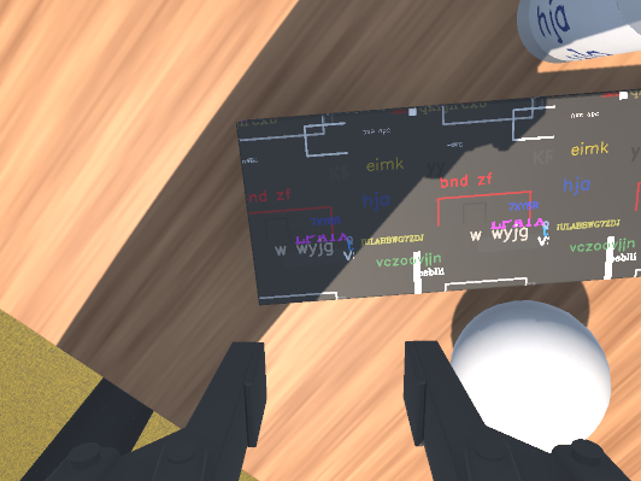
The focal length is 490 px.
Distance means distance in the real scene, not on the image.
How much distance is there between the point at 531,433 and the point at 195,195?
197mm

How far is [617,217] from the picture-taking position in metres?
0.226

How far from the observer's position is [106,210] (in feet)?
0.866

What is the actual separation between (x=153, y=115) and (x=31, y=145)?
0.212 ft

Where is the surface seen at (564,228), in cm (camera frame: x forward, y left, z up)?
(22.7, -11.3, 0.6)

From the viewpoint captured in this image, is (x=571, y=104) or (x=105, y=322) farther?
(x=105, y=322)

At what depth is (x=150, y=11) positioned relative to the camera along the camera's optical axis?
0.780 ft

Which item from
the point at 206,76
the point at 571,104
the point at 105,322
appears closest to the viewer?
the point at 571,104

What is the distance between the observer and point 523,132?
0.709 feet

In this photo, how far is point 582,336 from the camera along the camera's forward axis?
222mm

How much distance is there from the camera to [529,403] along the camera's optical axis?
211 mm

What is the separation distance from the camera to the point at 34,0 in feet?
0.779

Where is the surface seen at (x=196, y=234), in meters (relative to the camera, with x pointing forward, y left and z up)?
(0.267, 0.066, 0.003)

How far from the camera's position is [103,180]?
0.260 m

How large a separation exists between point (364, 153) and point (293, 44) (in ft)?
0.225

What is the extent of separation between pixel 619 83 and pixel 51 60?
0.917ft

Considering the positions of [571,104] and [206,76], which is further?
[206,76]
